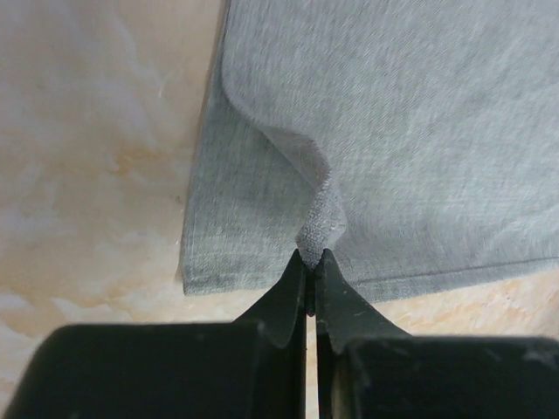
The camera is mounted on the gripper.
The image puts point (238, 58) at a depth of 6 inches.
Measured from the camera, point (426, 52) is 7 inches away.
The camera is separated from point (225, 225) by 7 inches.
